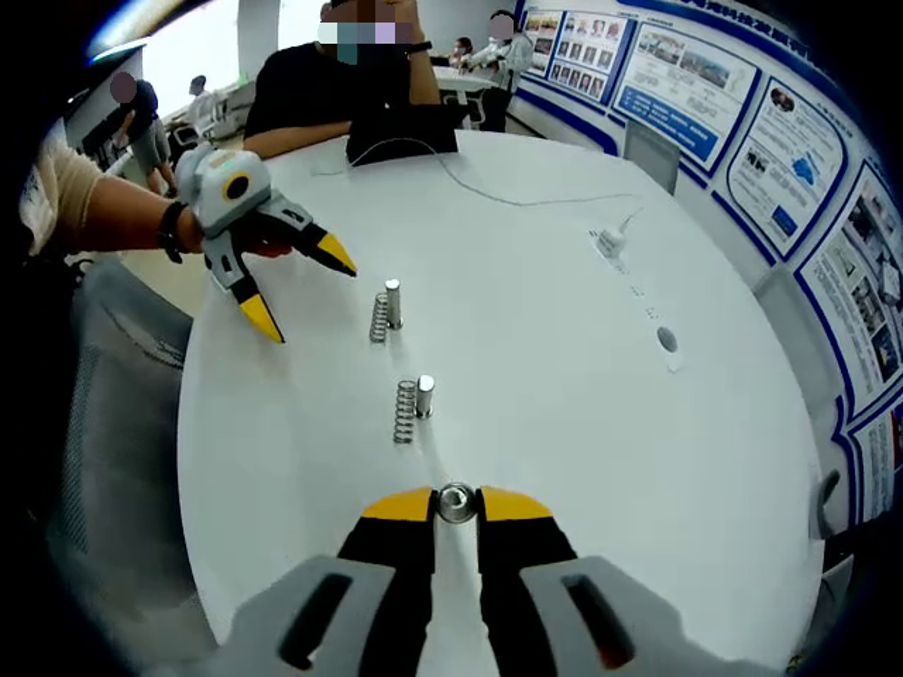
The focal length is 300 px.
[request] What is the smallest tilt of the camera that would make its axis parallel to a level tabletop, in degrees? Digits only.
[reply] 56
